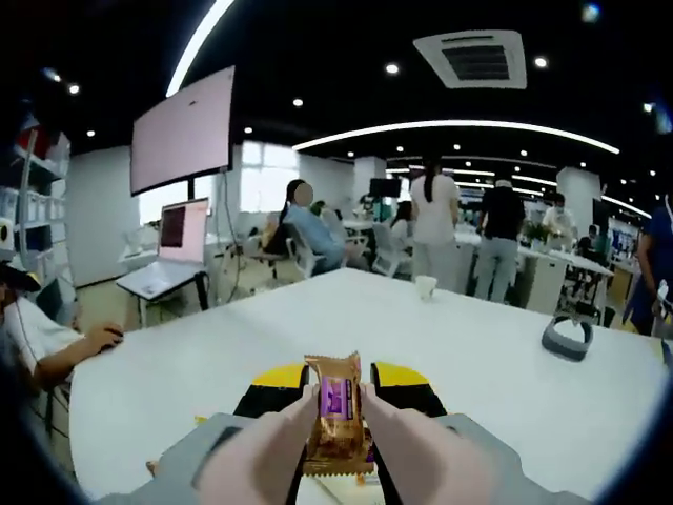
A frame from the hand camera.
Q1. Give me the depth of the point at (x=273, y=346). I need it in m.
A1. Its depth is about 0.468 m.

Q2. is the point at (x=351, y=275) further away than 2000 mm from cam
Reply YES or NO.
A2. NO.

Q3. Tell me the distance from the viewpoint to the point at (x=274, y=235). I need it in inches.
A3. Approximately 98.7 in.

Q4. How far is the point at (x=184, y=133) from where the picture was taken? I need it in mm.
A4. Close to 493 mm.

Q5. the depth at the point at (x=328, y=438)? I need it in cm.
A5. Its depth is about 8.0 cm.

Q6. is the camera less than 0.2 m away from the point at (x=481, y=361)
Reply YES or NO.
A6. NO.

